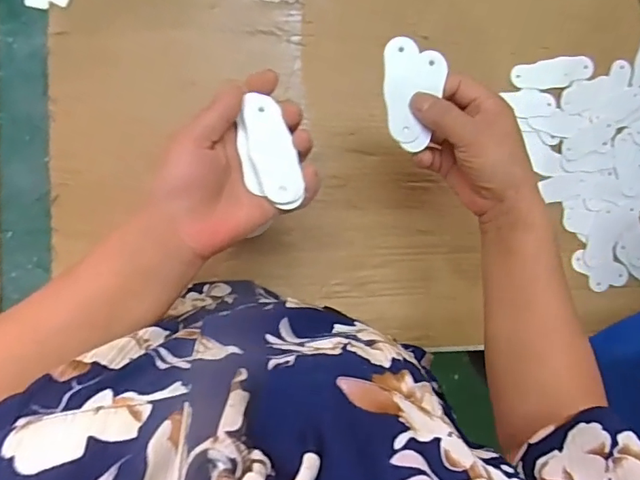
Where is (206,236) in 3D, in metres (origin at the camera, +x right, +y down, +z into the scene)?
(-0.073, -0.003, 0.339)

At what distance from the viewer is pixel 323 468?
0.635 ft

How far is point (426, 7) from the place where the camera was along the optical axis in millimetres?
535

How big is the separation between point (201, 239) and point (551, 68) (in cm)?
44.9

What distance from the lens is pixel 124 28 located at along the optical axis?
0.531 m

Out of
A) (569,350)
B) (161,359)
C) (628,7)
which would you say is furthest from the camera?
(628,7)

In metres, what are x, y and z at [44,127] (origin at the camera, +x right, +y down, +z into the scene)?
(-0.276, -0.116, 0.539)

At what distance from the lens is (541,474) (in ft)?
0.819

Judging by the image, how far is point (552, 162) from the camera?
54.6 cm

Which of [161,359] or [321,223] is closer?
[161,359]

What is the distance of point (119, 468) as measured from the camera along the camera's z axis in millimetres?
200

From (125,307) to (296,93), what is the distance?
11.76 inches

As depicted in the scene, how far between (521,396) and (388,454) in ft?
0.621

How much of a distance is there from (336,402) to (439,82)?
250 millimetres

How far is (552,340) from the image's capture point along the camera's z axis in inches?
13.36

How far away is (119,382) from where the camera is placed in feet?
0.816

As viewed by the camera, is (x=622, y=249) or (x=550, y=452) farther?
(x=622, y=249)

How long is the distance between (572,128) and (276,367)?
46.9cm

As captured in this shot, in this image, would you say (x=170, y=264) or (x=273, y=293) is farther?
(x=273, y=293)

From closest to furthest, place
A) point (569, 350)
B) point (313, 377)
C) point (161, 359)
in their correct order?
point (313, 377) < point (161, 359) < point (569, 350)

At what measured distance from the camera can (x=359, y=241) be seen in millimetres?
556

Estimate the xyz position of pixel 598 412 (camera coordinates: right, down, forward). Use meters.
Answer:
(0.158, 0.098, 0.263)

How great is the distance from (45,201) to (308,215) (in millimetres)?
264
